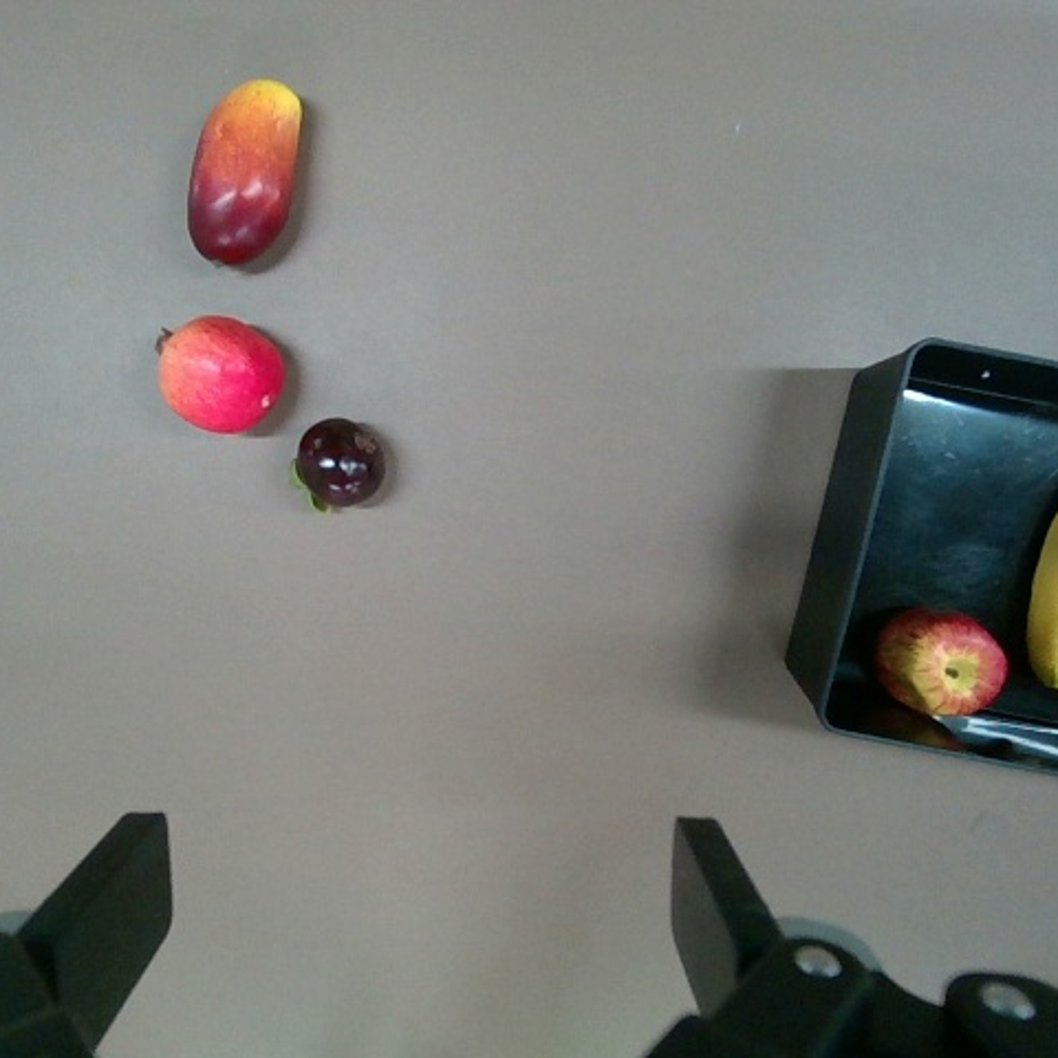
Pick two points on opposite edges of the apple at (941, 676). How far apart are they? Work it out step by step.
Real size: about 6.9 cm
Edges: (941, 611), (941, 717)
Size in the image = 717 - 611 = 106 px
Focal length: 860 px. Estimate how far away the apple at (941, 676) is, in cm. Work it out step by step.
Distance = focal length * real size / size in the image = 860 * 6.9 / 106 = 56.0 cm
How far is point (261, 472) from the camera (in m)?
0.623
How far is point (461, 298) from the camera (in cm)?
59.7
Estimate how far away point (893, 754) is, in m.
0.628
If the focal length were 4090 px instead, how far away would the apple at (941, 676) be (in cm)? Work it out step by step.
Distance = focal length * real size / size in the image = 4090 * 6.9 / 106 = 266.2 cm
